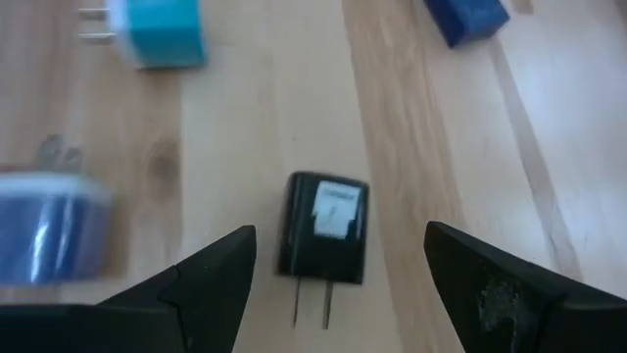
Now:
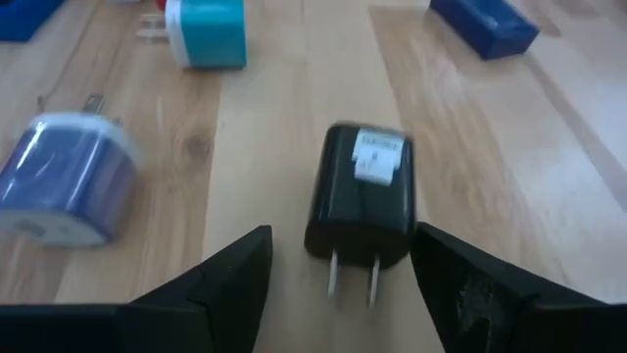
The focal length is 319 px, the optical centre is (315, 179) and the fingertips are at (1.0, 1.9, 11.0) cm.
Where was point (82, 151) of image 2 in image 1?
[53, 220]
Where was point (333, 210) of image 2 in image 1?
[296, 267]
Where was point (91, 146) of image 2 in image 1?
[63, 213]
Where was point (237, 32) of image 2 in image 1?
[193, 36]
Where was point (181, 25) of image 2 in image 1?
[130, 30]
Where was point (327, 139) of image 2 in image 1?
[290, 186]
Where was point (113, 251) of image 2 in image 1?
[100, 283]
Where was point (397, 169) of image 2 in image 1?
[352, 220]
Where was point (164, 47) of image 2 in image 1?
[111, 47]
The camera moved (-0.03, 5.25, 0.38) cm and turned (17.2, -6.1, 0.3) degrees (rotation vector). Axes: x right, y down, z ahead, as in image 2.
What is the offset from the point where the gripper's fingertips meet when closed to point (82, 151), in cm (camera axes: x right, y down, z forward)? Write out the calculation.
Same point in image 1: (53, 220)
Lens distortion: small
Without the rotation = (53, 220) rotated by (-17.2, 6.1, -0.3) degrees = (87, 318)
Shift in y = 318 − 151 = 167 px
Pixels from centre = 318 − 179 = 139 px
Depth = (focal length × move down − pixels from centre × move ahead) / shift = (319 × 5.25 − 139 × 0.38) / 167 = (1674.75 − 52.82) / 167 = 1621.93 / 167 = 9.7 cm
Right of the camera = (x − centre x) × depth / focal length = (82 − 315) × 9.7 / 319 = -7.1 cm
Down from the camera = (y − centre y) × depth / focal length = (151 − 179) × 9.7 / 319 = -0.9 cm
From the fingertips = (right, down, depth) − fingertips = (-7.1, -0.9, 9.7) − (1.0, 1.9, 11.0) = (-8.1, -2.8, -1.3) cm
Would closing now pinch that exact spot? no
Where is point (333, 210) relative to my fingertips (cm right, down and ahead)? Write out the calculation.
Same point in image 1: (296, 267)
Lens distortion: small
Without the rotation = (296, 267) rotated by (-17.2, 6.1, -0.3) degrees = (331, 383)
Shift in y = 383 − 210 = 173 px
Pixels from centre = 383 − 179 = 204 px
Depth = (focal length × move down − pixels from centre × move ahead) / shift = (319 × 5.25 − 204 × 0.38) / 173 = (1674.75 − 77.52) / 173 = 1597.23 / 173 = 9.2 cm
Right of the camera = (x − centre x) × depth / focal length = (333 − 315) × 9.2 / 319 = 0.5 cm
Down from the camera = (y − centre y) × depth / focal length = (210 − 179) × 9.2 / 319 = 0.9 cm
From the fingertips = (right, down, depth) − fingertips = (0.5, 0.9, 9.2) − (1.0, 1.9, 11.0) = (-0.5, -1.0, -1.8) cm
Would closing now pinch that exact spot? maybe
